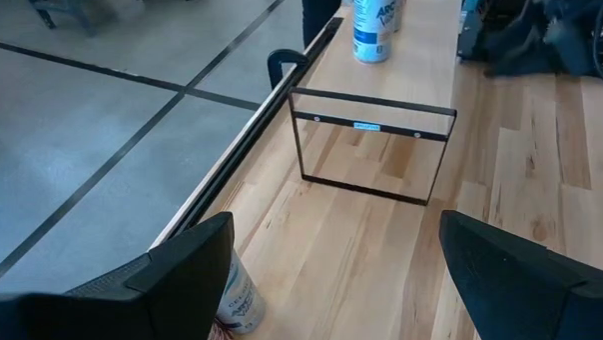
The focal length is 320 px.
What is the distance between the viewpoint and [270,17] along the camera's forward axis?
286.8 cm

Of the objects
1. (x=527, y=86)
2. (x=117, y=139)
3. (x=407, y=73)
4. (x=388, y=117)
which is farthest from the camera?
(x=117, y=139)

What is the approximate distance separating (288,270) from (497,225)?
0.304m

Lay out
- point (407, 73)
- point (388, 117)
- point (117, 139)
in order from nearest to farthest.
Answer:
1. point (388, 117)
2. point (407, 73)
3. point (117, 139)

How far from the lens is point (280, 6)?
9.836 feet

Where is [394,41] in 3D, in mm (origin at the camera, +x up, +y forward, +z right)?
(206, 514, 150)

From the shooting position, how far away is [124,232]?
1.551 meters

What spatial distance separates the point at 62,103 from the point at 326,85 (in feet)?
8.419

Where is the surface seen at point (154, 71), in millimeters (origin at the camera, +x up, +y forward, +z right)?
(751, 2483, -1124)

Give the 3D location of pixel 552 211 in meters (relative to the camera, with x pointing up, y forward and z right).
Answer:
(-0.060, 0.454, 0.363)

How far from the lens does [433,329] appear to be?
37.5cm

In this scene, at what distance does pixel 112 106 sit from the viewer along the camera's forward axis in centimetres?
223.0

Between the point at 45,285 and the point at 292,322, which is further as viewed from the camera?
the point at 45,285

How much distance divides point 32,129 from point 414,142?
2537 mm

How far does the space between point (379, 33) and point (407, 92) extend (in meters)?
0.097

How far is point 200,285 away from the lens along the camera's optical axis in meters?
0.082

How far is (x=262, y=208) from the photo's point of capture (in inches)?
20.19

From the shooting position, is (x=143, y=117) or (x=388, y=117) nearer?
(x=388, y=117)

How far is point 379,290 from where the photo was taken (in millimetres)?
412

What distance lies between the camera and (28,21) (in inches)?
129.96

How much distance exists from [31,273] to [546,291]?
193.5 centimetres

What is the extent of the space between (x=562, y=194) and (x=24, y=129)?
2.806 meters

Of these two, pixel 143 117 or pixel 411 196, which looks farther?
pixel 143 117
